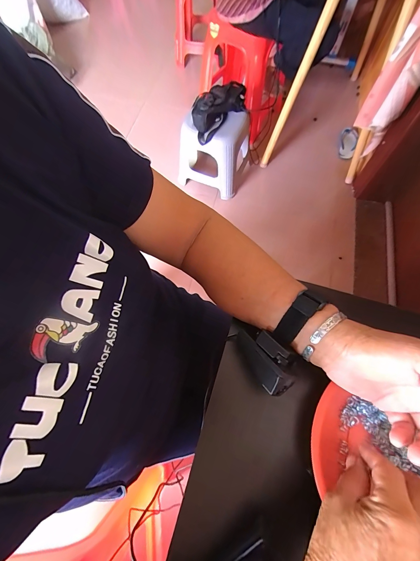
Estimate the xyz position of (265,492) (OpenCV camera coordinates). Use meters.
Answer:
(0.057, 0.219, 0.267)

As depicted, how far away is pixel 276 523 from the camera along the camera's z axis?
24.6 centimetres

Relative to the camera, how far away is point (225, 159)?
1.141 meters

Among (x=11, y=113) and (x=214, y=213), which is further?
(x=214, y=213)

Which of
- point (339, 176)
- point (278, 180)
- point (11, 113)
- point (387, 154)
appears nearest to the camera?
point (11, 113)

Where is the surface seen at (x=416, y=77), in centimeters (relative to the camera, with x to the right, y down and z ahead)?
(67.8, -66.4, 84.6)

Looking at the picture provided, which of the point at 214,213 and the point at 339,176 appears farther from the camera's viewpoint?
the point at 339,176

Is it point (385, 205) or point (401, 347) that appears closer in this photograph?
point (401, 347)

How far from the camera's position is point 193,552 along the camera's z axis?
0.248m

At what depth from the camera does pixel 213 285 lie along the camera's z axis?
31.1cm

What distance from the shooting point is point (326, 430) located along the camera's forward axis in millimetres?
270

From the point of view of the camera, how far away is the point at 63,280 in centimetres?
20.5

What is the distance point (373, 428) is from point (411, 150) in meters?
1.316

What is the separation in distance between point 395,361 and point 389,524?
10.8cm

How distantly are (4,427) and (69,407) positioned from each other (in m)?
0.040

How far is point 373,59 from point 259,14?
41.67 inches

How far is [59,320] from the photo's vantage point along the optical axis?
0.202 metres

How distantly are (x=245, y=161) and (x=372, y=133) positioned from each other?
0.576m

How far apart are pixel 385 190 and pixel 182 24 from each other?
5.100ft

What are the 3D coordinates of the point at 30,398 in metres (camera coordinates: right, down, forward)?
(-0.124, 0.081, 0.178)

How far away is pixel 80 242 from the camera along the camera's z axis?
0.683ft

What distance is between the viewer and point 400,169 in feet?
3.943

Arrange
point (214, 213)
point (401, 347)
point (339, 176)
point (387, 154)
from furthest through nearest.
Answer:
1. point (339, 176)
2. point (387, 154)
3. point (214, 213)
4. point (401, 347)
